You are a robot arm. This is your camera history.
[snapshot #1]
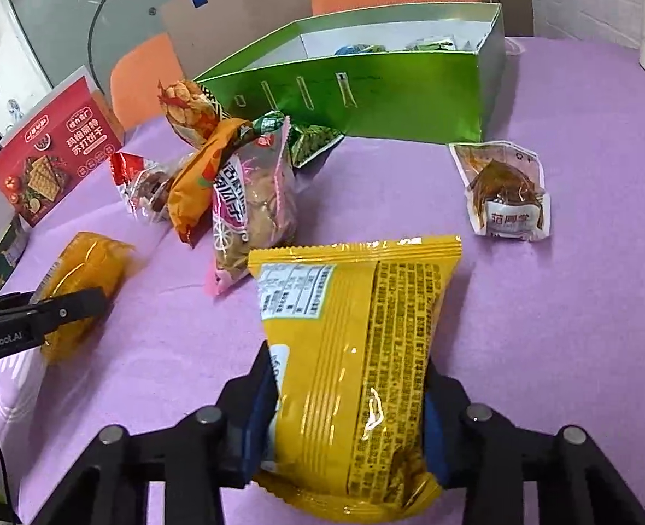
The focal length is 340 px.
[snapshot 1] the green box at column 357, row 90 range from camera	210 mm
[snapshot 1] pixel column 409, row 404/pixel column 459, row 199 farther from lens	pixel column 459, row 199
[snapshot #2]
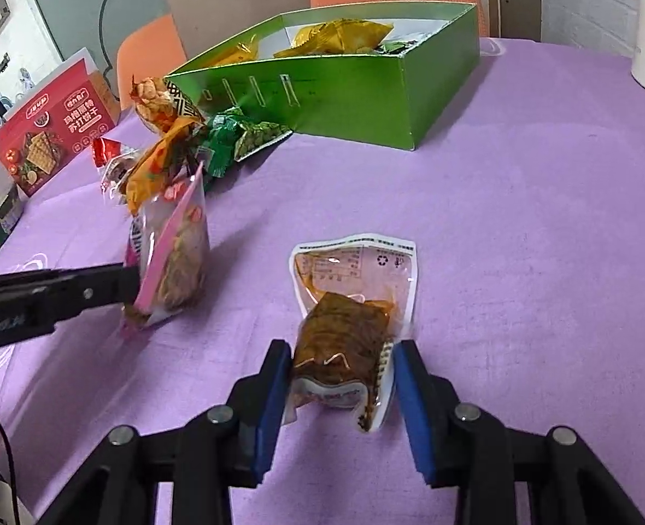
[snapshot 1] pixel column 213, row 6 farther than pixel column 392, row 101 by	410 mm
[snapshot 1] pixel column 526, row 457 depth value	61 mm
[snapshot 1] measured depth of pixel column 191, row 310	183 mm
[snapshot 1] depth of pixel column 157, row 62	770 mm
